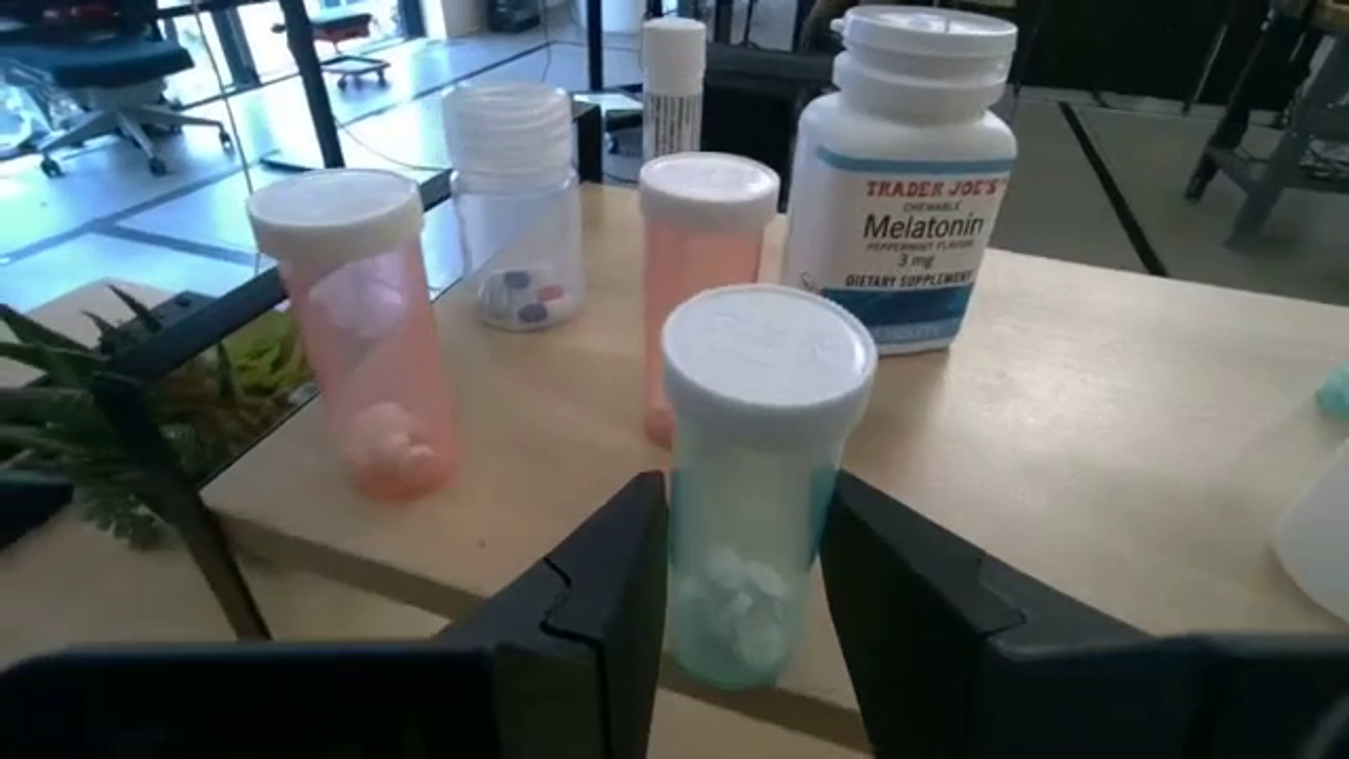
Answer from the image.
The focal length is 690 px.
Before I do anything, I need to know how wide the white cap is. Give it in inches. 1.0 inches.
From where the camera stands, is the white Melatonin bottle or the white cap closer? The white cap.
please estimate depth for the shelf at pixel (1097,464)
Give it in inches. 6.4 inches.
